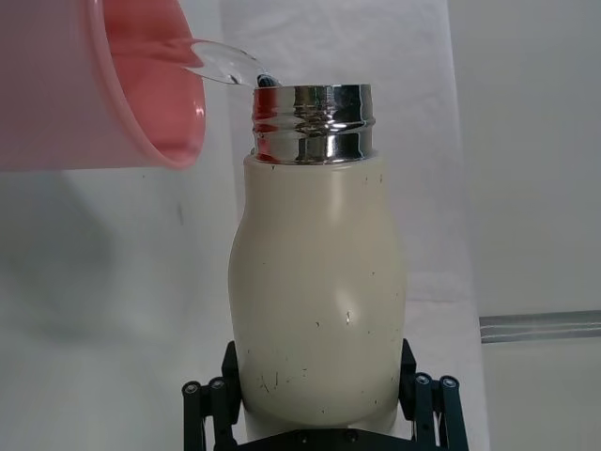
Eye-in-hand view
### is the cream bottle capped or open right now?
open, no cap on

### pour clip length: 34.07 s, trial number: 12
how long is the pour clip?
34.07 s

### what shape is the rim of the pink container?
round

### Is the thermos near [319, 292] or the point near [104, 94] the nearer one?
the point near [104, 94]

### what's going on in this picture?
clear liquid is being poured from a pink container into a cream bottle with a shiny metal neck, with black gripper fingers on either side of the bottle.

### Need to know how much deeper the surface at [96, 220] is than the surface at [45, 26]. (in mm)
about 114 mm

